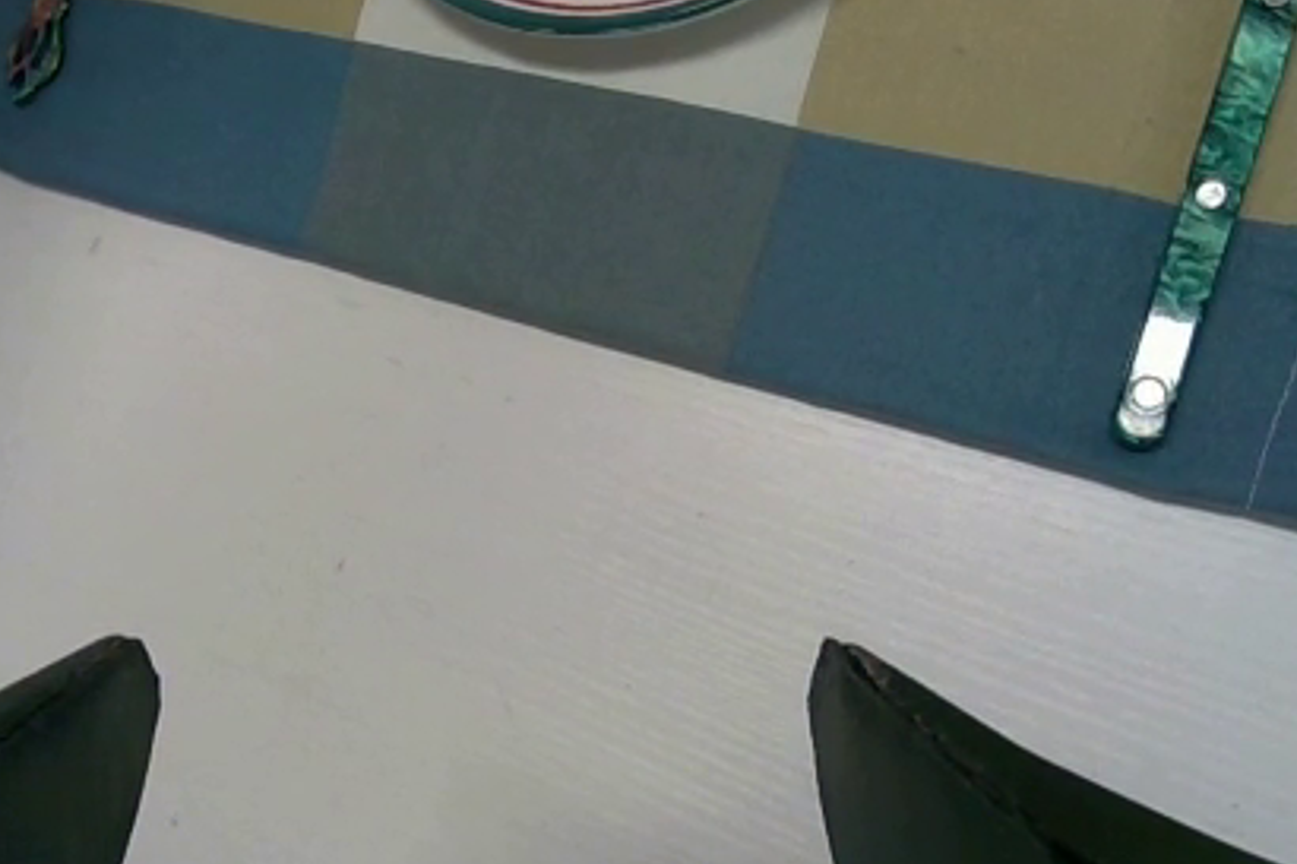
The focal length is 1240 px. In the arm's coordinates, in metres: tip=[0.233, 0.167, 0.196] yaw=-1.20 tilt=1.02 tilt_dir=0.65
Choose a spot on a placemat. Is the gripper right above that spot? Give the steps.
Placemat: pixel (871, 194)
Going straight down, the gripper lands at: (799, 647)
Offset right in the picture ≈ 0.021 m
Offset up in the picture ≈ 0.113 m
Picture right, in the arm's axes = (cos(yaw), sin(yaw)) = (cos(-1.20), sin(-1.20)) = (0.362, -0.932)
Picture up, in the arm's axes = (-sin(yaw), cos(yaw)) = (0.932, 0.362)
Move = offset right × picture right + offset up × picture up = 0.021 × (0.362, -0.932) + 0.113 × (0.932, 0.362) = (0.113, 0.021) m
New position = tip + move = (0.233, 0.167) + (0.113, 0.021) = (0.346, 0.188) m
Distance to move = √(0.113² + 0.021²) = 0.115 m
Lined up (within 0.02 m)? 0.115 ≥ 0.02, so no
